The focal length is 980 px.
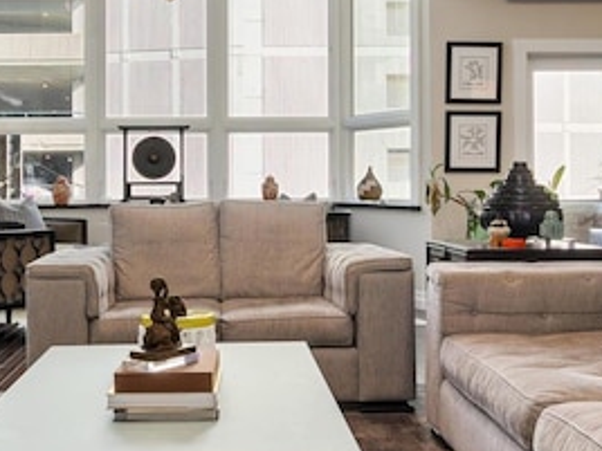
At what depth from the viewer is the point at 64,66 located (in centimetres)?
845

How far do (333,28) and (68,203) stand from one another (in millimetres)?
2729

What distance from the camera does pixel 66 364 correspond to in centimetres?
311

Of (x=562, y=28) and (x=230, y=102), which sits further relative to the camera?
(x=230, y=102)

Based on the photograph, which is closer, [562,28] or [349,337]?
[349,337]

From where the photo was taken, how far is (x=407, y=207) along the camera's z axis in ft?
23.7

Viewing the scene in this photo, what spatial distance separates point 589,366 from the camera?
285 centimetres

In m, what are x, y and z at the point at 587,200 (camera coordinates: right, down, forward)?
(2.02, -0.19, 7.09)

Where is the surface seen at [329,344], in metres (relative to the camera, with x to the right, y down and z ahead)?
(0.11, 0.49, 4.08)

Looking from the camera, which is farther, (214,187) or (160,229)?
(214,187)

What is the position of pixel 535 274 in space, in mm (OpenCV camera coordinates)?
(803, 165, 3441)

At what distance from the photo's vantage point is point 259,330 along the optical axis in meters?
4.01

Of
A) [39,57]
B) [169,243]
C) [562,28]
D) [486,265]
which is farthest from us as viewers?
[39,57]

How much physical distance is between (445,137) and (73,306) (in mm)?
3601

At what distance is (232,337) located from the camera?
399cm

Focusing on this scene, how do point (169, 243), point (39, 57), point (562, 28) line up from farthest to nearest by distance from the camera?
point (39, 57) > point (562, 28) > point (169, 243)

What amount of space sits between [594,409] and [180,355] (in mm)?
1033

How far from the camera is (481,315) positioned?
343 centimetres

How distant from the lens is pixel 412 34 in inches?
283

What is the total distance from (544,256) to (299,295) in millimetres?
1128

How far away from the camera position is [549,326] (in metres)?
3.43

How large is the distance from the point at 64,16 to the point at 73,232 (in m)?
2.04

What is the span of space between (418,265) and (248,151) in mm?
2201
